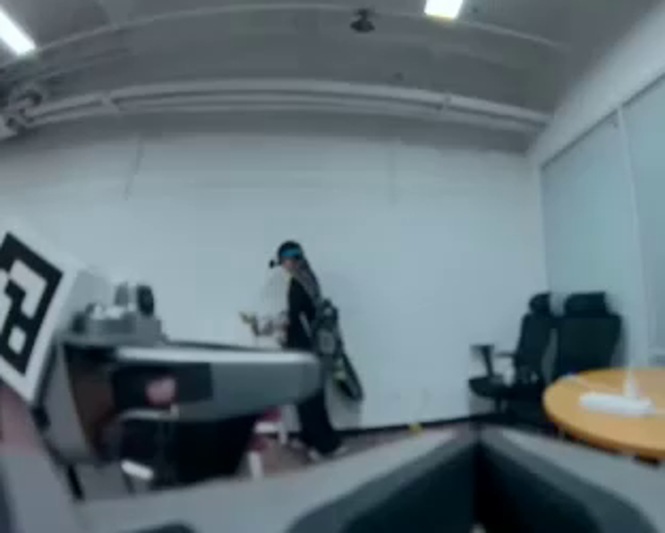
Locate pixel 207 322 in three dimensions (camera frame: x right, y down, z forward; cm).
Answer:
(-104.1, 44.8, 281.0)

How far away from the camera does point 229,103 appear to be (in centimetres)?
260.9

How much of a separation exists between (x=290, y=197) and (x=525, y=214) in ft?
6.867

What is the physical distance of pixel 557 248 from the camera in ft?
7.005

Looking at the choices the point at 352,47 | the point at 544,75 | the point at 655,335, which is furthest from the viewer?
the point at 352,47

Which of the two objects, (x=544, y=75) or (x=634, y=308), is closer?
(x=634, y=308)

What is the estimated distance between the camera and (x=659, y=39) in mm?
924

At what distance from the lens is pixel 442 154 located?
2732 millimetres

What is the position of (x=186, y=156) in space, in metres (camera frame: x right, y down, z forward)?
(-1.363, -0.962, 3.031)

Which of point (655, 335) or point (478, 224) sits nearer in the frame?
point (655, 335)

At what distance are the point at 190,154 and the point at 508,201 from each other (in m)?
2.923

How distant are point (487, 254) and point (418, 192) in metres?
0.815

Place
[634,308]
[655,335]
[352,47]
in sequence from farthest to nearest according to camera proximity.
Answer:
[352,47], [634,308], [655,335]

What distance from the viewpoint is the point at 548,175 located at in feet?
7.367

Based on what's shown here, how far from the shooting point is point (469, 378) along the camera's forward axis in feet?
8.019

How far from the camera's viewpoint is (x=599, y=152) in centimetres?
156.2

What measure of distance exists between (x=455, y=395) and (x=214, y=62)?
3.673 metres

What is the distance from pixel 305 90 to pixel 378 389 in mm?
2409

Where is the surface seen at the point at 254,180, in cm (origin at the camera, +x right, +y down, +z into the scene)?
(-68.6, -72.7, 291.5)

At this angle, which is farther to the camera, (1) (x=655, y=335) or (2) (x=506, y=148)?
(2) (x=506, y=148)

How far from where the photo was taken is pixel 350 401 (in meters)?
2.578

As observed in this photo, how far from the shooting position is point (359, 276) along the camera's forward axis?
8.833 ft

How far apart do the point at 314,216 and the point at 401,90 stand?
122.0 centimetres
